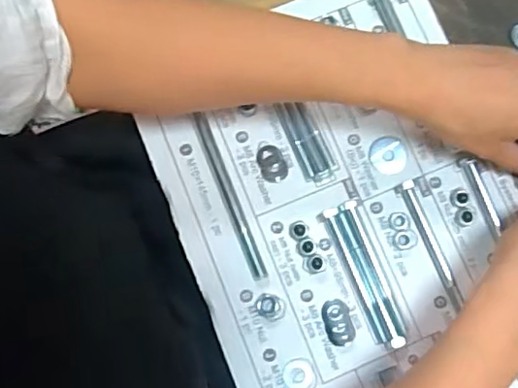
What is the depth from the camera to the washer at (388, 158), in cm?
44.2
